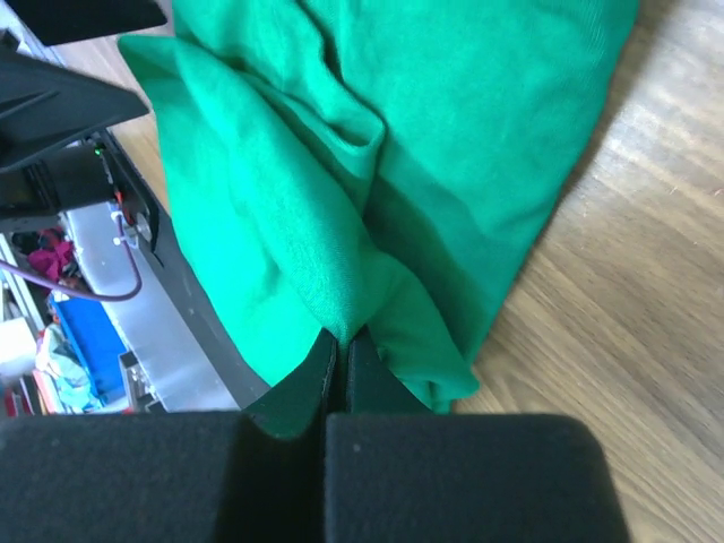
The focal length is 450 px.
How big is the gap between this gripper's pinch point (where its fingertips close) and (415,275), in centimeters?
4.0

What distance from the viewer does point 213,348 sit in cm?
43.4

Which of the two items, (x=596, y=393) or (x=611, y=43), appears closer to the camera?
(x=611, y=43)

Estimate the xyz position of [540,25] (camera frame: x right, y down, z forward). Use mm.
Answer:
(42, -60, 107)

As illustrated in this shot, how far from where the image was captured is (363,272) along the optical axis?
0.474 feet

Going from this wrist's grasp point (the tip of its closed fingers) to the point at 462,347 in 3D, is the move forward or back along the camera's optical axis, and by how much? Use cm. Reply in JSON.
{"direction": "forward", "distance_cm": 2.3}

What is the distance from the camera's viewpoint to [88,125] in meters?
0.21

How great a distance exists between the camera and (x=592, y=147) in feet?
0.39

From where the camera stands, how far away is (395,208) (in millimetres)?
168

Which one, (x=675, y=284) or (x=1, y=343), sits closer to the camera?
(x=675, y=284)

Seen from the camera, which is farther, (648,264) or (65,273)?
(65,273)

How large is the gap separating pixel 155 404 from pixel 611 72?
0.86 metres

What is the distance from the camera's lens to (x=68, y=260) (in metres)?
2.12

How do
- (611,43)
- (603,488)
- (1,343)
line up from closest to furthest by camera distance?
(603,488) → (611,43) → (1,343)

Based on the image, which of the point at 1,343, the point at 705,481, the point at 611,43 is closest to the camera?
the point at 611,43

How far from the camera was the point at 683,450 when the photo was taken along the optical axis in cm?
12.8

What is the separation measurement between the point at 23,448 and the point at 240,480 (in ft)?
0.05

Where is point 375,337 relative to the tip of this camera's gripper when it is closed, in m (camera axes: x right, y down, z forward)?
(0.009, 0.000, -0.009)

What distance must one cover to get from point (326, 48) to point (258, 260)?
0.10m

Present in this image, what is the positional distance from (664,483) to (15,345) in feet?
7.10

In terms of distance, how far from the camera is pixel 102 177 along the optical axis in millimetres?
445

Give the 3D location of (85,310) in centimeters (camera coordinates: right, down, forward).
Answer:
(-104.7, 13.4, 166.3)

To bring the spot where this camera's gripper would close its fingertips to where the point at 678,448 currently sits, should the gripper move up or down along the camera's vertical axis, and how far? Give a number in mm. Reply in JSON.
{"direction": "down", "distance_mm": 31}

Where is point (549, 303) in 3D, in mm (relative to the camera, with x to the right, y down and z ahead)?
(60, 9, 144)

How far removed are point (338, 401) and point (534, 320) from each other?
3.58 inches

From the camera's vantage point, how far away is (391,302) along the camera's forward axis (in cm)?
15.1

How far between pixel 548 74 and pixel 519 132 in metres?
0.02
